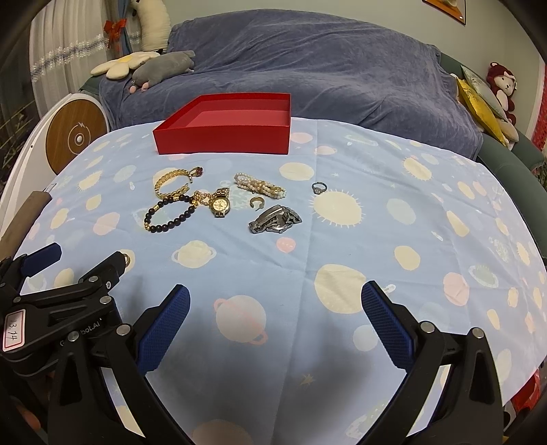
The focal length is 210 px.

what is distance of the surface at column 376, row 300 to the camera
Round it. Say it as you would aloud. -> Nine centimetres.
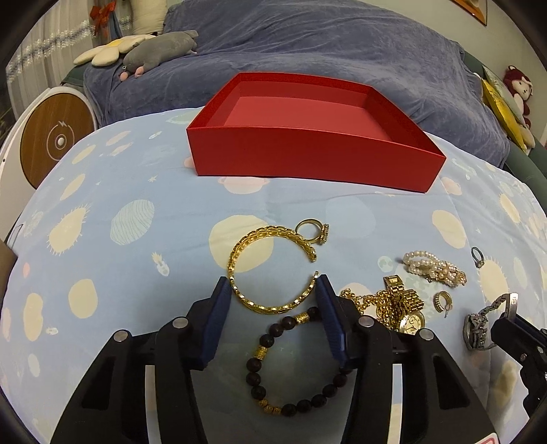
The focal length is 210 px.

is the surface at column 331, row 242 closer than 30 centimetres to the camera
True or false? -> True.
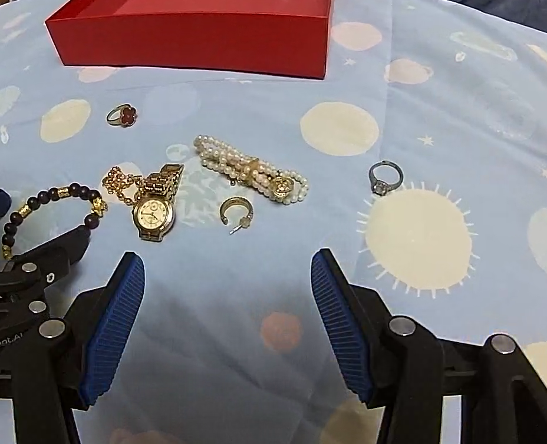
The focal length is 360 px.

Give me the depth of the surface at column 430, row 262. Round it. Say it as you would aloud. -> Seventeen centimetres.
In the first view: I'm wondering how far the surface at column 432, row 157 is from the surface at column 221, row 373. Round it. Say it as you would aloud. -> Fifty-four centimetres.
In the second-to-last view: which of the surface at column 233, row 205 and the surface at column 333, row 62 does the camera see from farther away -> The surface at column 333, row 62.
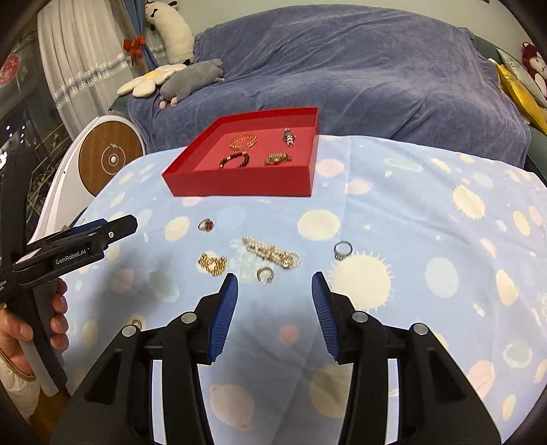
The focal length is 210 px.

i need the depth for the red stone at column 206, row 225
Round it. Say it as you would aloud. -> Twenty-eight centimetres.
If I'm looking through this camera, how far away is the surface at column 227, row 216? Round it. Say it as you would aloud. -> Twenty-eight centimetres.
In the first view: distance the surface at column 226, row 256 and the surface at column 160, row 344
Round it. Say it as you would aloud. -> Thirteen centimetres.
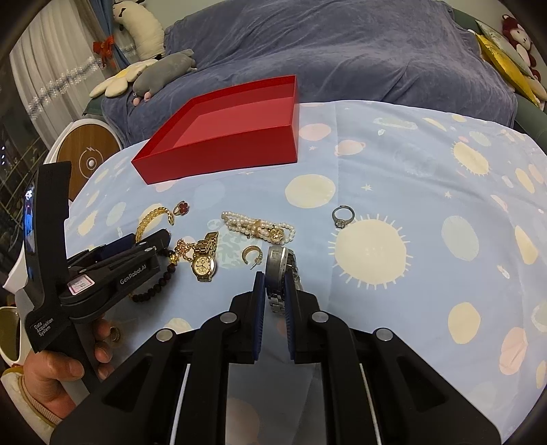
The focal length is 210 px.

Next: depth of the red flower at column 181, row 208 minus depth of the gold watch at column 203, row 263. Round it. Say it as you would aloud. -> Six centimetres.
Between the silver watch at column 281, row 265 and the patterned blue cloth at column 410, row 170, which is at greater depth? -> The patterned blue cloth.
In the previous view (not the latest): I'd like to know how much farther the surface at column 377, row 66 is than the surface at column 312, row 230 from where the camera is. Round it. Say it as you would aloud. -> Fifty-two centimetres.
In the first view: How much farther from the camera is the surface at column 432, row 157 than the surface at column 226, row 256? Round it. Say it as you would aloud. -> Seventeen centimetres.
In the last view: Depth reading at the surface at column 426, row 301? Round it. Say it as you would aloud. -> Twelve centimetres.
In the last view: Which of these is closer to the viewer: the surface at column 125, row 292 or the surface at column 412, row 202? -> The surface at column 125, row 292.
